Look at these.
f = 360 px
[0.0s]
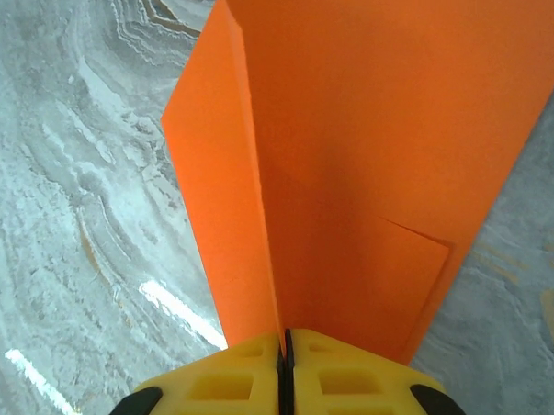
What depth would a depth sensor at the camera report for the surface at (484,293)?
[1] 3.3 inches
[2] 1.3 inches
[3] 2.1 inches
1
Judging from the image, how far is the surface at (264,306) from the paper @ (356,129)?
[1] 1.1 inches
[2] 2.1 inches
2
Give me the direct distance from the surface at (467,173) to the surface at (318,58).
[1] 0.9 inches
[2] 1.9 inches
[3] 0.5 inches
2
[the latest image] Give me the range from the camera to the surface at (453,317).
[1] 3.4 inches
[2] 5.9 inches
1
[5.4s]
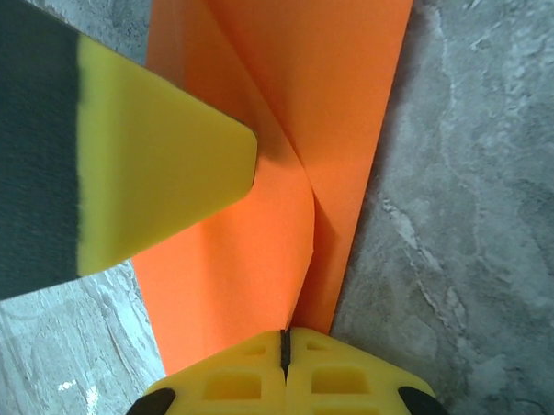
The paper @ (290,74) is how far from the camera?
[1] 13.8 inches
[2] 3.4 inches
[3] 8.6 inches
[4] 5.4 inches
2
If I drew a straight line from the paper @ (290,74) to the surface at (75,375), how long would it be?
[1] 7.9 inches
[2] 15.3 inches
1
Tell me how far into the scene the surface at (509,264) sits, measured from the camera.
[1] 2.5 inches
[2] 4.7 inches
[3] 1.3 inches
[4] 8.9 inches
1
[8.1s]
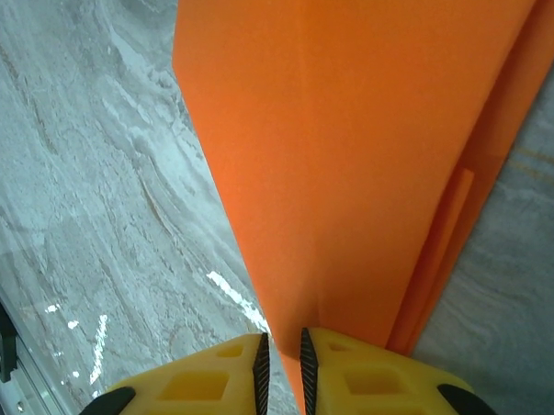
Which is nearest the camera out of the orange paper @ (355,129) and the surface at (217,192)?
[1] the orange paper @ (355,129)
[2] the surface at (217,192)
1
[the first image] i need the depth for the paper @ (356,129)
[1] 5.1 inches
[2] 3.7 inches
2
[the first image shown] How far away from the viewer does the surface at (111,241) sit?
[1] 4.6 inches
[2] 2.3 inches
1
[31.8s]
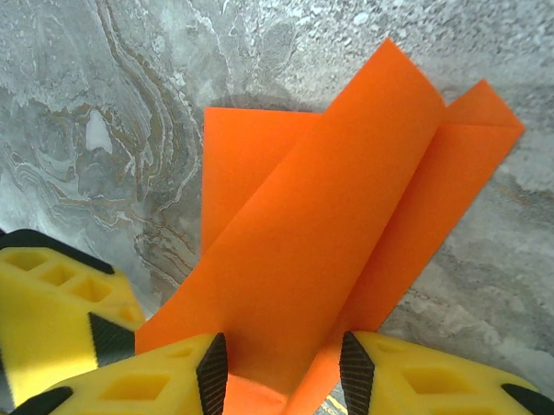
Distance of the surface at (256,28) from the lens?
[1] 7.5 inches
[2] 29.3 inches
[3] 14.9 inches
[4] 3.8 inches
4
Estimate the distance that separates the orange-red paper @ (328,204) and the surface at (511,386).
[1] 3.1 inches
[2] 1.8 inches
2
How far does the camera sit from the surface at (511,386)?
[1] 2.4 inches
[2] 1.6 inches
1
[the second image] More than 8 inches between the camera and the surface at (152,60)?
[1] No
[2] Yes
1
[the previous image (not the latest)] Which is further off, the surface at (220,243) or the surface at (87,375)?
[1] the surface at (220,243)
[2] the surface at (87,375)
2
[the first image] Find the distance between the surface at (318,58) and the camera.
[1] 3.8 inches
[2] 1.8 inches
1
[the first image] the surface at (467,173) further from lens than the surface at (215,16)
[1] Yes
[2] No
2
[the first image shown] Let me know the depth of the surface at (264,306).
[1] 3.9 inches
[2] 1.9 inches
1
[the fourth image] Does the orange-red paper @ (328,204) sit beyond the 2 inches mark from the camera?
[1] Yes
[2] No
1
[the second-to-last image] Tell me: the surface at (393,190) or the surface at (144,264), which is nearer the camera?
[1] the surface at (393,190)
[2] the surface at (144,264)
1
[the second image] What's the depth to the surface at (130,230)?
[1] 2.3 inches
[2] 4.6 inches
1
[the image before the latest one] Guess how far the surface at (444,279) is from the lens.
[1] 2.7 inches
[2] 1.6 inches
1
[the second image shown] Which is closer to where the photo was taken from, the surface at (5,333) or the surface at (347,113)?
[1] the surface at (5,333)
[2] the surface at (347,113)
2
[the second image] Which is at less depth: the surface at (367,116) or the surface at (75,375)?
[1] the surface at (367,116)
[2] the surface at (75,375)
1
